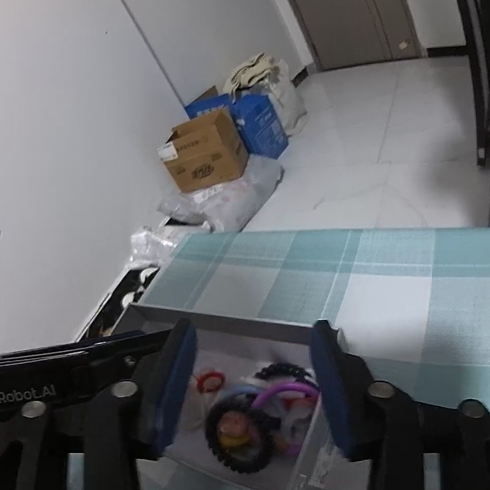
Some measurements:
The plastic bag at x=227, y=205 is at a depth of 41.8 inches.
From the viewpoint of this photo, the box at x=204, y=151 is 42.2 inches away.
The direct distance between the plastic bag at x=227, y=205 and the box at x=204, y=151 works out to 8.3 inches.
